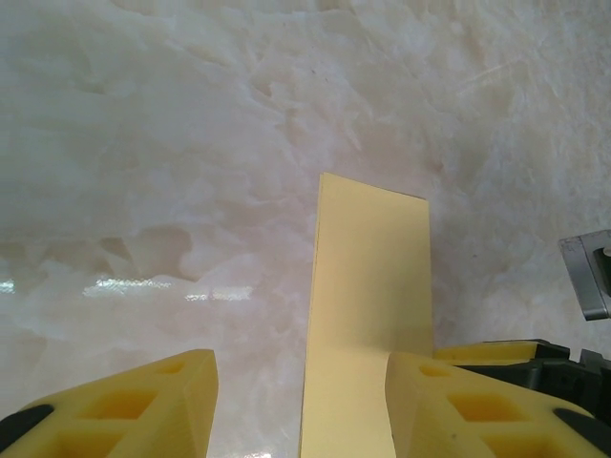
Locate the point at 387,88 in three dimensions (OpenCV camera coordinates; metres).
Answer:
(0.062, -0.102, 0.265)

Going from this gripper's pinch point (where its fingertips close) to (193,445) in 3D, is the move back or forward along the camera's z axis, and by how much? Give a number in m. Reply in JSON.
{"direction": "back", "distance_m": 0.018}

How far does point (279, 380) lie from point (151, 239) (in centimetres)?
10.1

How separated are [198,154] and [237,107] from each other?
3.5 centimetres

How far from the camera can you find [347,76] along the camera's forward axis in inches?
9.66

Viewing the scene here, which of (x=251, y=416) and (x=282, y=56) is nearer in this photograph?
(x=251, y=416)

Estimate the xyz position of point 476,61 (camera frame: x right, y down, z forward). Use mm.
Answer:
(158, -152, 331)

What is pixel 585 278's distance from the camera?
16.2 cm

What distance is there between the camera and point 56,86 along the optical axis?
6.15 inches

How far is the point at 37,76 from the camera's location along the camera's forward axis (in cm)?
15.3

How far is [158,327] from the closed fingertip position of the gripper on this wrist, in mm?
102

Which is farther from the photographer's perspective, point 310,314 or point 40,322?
point 310,314

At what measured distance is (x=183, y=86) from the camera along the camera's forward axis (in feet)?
0.610

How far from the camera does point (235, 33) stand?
20.3 cm

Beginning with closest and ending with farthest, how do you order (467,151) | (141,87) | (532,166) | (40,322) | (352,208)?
(40,322) < (141,87) < (352,208) < (467,151) < (532,166)

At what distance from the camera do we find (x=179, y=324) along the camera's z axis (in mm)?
177

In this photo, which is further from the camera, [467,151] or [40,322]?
[467,151]

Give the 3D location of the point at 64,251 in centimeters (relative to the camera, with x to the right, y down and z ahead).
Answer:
(-9.7, 0.8, 15.4)

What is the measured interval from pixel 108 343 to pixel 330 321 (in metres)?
0.120

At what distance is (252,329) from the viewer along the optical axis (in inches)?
7.76

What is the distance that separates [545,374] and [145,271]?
0.584ft

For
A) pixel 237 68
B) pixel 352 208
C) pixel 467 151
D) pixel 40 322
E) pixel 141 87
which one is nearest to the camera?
pixel 40 322

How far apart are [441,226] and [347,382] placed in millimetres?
137

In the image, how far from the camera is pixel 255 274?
0.657 ft

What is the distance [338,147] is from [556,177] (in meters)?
0.298

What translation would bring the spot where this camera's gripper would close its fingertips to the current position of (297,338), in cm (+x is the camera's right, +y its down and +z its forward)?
(-0.2, 2.5, 11.8)

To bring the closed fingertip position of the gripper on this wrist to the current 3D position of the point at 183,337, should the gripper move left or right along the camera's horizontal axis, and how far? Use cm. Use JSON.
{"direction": "left", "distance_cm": 5.6}
